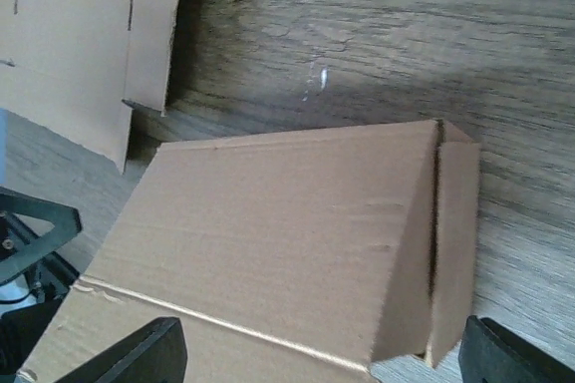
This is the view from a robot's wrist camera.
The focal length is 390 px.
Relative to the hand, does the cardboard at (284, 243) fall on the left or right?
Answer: My answer: left.
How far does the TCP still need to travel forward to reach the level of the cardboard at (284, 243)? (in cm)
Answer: Roughly 5.3 centimeters ahead of the tips.
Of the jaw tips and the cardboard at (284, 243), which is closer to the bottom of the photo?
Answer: The jaw tips are nearer the bottom of the photo than the cardboard at (284, 243).
